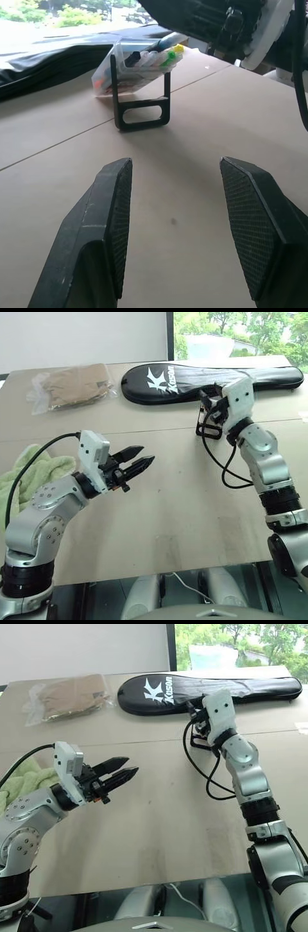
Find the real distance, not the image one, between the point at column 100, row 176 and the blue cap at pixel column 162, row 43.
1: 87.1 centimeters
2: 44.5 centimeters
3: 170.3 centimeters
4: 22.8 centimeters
4: 22.8 centimeters
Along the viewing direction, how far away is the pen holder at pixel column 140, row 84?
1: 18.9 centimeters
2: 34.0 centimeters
2: 34.0 centimeters
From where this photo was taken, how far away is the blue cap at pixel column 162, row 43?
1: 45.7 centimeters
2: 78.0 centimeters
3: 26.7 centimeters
3: 26.7 centimeters
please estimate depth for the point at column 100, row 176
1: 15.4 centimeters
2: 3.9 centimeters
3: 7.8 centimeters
3: 7.8 centimeters
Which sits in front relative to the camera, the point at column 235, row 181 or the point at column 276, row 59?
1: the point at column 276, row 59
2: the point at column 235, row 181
2: the point at column 235, row 181
